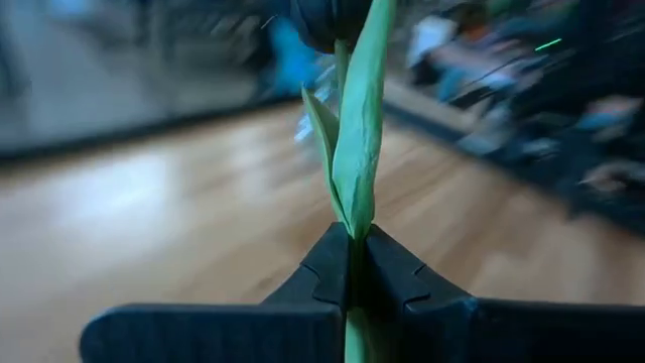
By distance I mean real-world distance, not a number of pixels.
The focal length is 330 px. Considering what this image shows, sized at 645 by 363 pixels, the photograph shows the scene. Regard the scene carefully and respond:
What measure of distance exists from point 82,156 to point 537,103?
0.601 m

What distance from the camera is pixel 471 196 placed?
441 mm

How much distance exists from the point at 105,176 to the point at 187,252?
14.6cm

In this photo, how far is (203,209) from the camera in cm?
32.8

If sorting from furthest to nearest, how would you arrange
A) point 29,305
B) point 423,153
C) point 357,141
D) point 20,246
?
1. point 423,153
2. point 20,246
3. point 29,305
4. point 357,141

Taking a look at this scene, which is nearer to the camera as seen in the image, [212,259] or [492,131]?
[212,259]

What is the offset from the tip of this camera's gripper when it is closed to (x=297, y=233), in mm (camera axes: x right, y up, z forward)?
(-37, -29, 214)

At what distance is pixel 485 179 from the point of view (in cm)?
48.3

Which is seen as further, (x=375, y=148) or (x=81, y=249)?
(x=81, y=249)

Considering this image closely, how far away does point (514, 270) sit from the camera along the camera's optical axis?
33.3 cm

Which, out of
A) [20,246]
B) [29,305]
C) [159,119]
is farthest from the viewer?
[159,119]

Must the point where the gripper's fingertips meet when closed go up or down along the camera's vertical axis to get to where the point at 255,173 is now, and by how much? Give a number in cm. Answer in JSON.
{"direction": "up", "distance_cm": 3.2}

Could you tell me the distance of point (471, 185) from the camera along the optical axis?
18.28 inches

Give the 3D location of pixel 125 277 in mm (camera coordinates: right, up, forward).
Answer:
(-154, -72, 250)

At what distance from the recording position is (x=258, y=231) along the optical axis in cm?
31.7

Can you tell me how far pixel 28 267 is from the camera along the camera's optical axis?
24.3 centimetres

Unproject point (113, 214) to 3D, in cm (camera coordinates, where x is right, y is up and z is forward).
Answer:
(-19.7, -2.8, 30.2)

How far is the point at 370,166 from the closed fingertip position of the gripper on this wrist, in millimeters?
26

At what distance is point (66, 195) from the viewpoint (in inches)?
12.22

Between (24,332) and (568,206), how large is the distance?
604 millimetres

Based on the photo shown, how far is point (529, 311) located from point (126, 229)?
324mm

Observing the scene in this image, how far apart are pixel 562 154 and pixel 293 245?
16.31 inches

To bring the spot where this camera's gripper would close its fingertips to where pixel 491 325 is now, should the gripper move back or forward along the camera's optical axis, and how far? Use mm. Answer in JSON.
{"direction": "back", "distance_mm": 74}

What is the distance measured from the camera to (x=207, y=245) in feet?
0.954

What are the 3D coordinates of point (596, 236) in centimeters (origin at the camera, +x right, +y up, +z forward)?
(34.8, -6.7, 41.4)

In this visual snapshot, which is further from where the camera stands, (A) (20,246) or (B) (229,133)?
(B) (229,133)
